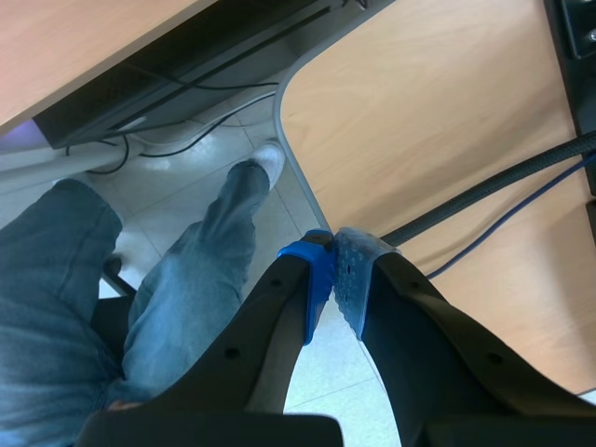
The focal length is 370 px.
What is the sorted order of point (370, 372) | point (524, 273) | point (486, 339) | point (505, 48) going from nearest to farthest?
point (486, 339) → point (505, 48) → point (524, 273) → point (370, 372)

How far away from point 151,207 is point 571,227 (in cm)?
114.5

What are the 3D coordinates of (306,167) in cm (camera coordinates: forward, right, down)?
(35.1, 0.5, -6.1)

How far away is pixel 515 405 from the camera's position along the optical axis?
56mm

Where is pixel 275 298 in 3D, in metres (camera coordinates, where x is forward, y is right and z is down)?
(0.086, -0.006, 0.016)

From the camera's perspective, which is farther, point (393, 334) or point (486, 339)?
point (393, 334)

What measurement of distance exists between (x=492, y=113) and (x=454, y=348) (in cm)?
32.0

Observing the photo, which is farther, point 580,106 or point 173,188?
point 173,188

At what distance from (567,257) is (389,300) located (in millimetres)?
369

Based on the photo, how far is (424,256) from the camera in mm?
376

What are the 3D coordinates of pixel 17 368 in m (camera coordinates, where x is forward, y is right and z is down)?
(0.612, -0.480, 0.233)

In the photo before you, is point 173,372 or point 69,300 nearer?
point 173,372

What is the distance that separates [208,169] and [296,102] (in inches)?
34.50

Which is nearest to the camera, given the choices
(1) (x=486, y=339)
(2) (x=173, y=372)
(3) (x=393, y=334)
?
(1) (x=486, y=339)

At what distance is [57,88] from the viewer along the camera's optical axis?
0.349m

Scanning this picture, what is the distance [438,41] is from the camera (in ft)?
1.013

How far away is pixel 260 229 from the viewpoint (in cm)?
119.3

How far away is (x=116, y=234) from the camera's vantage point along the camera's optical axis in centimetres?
113.9

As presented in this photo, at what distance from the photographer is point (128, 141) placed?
3.701 feet

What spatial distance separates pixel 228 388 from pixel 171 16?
36.1 centimetres

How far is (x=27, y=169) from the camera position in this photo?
2.295ft

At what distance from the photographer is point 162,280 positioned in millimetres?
669

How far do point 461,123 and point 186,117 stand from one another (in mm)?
864
